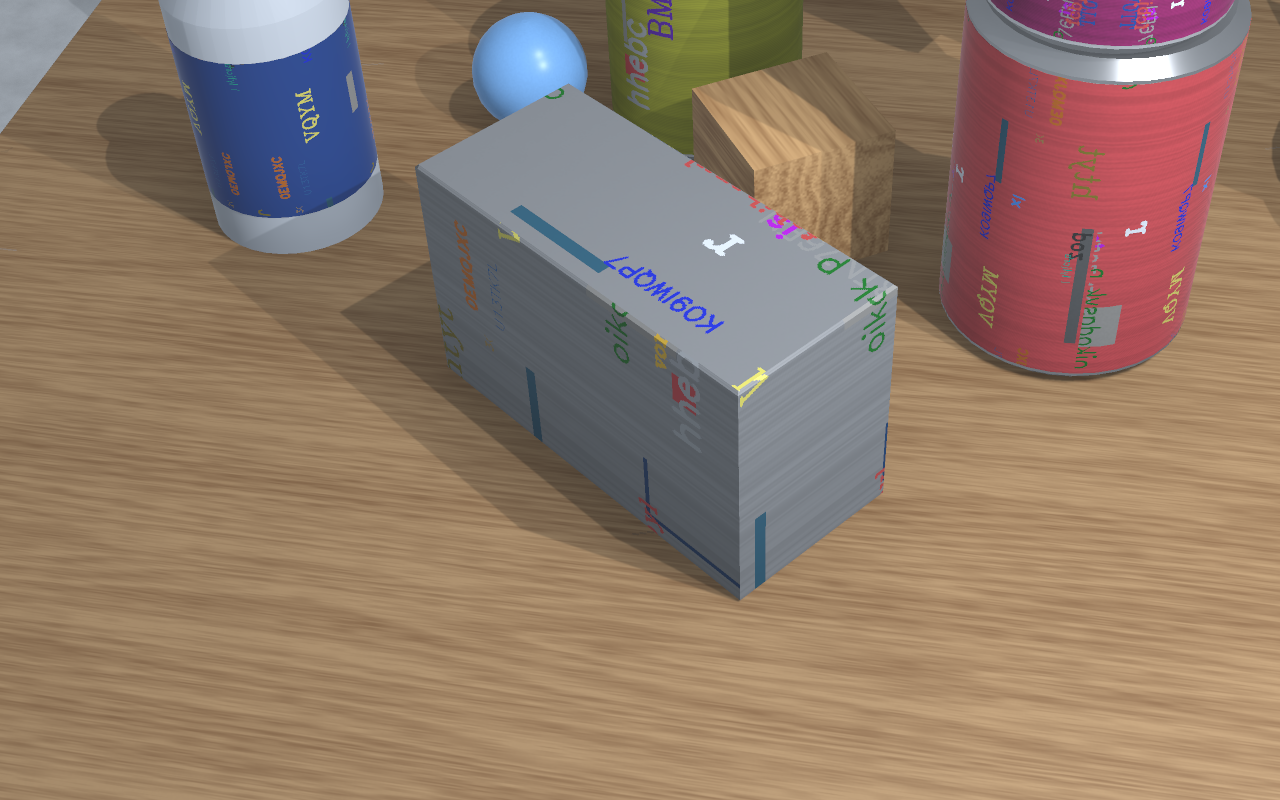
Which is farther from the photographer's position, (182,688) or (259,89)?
(259,89)

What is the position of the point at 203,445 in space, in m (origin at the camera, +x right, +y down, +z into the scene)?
(-0.127, 0.013, 0.521)

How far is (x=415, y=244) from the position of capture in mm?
583

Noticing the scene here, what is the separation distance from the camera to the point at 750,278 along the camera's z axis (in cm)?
44.6

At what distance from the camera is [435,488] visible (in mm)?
504

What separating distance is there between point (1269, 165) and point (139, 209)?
14.90 inches

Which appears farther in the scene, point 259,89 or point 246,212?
point 246,212

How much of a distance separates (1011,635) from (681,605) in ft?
0.280

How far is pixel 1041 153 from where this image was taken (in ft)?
1.543

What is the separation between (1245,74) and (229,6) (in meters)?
0.351

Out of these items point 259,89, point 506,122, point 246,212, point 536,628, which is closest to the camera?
point 536,628

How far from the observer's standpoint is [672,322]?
0.435m

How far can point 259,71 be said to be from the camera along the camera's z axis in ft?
1.750

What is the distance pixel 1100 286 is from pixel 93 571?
0.288 meters

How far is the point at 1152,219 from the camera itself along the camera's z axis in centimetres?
48.1

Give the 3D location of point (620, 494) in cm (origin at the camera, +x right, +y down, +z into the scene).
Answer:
(-0.5, 2.6, 49.2)

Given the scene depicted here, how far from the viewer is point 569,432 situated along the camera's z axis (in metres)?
0.497
